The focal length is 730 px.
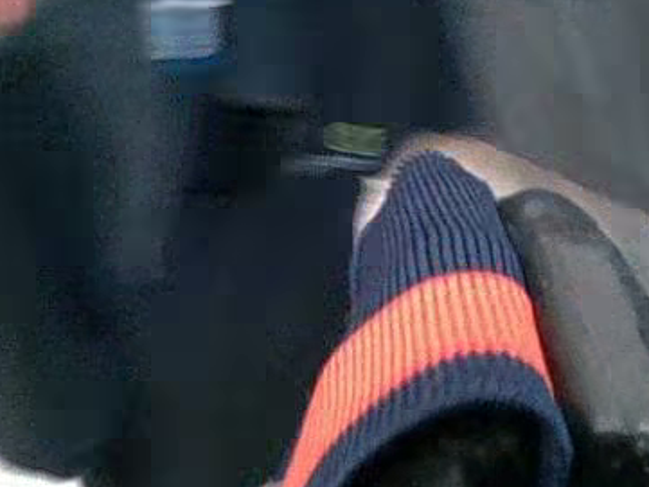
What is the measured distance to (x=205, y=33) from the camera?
377 mm

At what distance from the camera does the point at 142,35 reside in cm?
35.3

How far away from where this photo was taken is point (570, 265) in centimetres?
6.9

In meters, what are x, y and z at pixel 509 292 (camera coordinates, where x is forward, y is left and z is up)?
(0.066, -0.017, -0.005)

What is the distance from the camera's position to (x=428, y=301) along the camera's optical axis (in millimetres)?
64

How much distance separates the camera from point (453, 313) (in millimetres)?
63

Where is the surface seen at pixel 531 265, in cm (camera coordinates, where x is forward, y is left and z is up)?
(7.1, -2.1, -0.2)

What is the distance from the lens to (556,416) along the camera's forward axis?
63 millimetres

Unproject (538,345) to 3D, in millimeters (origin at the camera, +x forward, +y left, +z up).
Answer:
(64, -19, -9)

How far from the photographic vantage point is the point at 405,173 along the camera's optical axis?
89mm

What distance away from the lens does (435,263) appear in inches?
2.67

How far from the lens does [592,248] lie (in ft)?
0.23
